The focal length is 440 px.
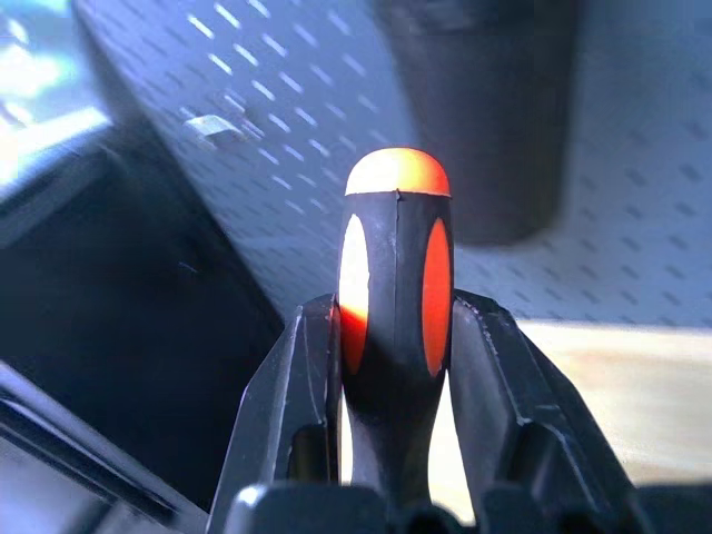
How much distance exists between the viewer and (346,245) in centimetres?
8.9

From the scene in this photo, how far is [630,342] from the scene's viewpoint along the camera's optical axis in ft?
0.992

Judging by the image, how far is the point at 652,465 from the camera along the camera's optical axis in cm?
24.6

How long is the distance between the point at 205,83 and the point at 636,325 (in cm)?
35.5

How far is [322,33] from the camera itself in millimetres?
253

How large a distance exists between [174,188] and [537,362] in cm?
42.2

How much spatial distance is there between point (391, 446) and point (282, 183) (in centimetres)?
29.9

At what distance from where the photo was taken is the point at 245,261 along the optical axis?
18.62 inches

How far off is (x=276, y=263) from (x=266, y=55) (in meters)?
0.217

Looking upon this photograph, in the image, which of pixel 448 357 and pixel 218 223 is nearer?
pixel 448 357

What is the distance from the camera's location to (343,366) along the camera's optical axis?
0.091 metres

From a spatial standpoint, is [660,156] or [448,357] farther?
[660,156]

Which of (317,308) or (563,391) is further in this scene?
(317,308)

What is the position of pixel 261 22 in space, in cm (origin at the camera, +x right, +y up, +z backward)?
(-5.6, 14.9, -26.2)

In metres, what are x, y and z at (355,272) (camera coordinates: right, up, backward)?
(0.000, 0.000, -0.086)

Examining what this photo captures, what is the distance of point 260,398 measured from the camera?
0.068 metres

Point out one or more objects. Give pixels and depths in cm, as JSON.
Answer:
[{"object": "screwdriver", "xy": [392, 302], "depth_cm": 8.3}]

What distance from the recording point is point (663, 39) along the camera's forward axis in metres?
0.193
